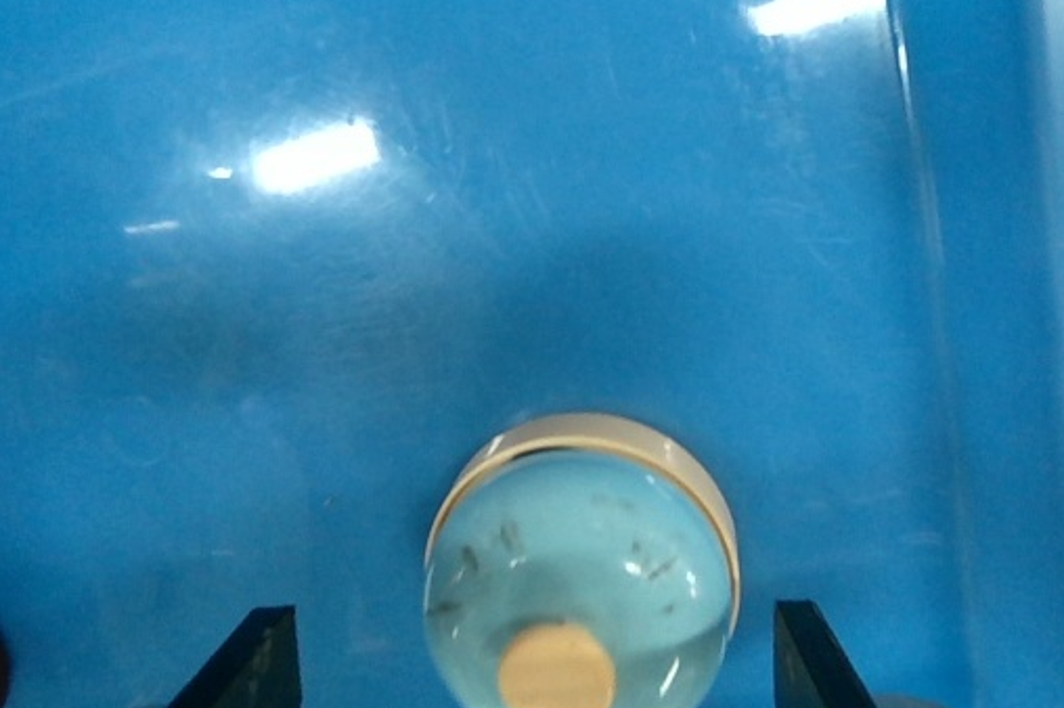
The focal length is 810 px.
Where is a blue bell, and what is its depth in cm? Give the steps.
Location: (581, 589)
Endpoints: (424, 587), (740, 587)
Size in pixels = 740 - 424 = 316 px
True size ≈ 5.9 cm
Depth = focal length × true size / size in pixels = 810 × 5.9 / 316 = 15.1 cm
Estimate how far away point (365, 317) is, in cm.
17.0
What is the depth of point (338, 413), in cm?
17.5
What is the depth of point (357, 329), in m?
0.170
